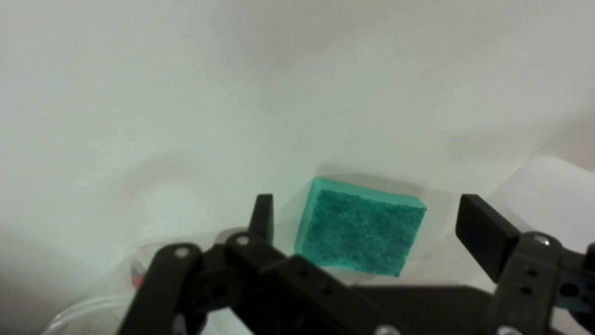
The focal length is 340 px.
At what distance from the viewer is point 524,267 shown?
9.4 cm

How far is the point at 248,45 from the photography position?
19.5 centimetres

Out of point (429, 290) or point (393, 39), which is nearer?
point (429, 290)

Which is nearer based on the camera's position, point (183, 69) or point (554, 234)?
point (183, 69)

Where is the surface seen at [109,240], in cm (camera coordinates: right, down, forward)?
(-12.6, 4.7, 22.6)

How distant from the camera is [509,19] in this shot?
21.2cm

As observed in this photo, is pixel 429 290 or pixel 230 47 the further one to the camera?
pixel 230 47

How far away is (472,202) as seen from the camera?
0.480ft

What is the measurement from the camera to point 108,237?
22.5 cm

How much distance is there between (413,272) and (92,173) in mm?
247

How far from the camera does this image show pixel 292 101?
0.211 meters

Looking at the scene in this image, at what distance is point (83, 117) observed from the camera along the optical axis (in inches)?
7.68

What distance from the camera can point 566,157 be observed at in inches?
10.15

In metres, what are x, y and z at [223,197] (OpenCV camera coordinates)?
(-0.051, 0.019, 0.228)

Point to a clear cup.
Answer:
(89, 304)

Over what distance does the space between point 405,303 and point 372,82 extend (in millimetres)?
155

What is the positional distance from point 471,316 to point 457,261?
8.79 inches

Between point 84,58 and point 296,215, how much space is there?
6.22 inches
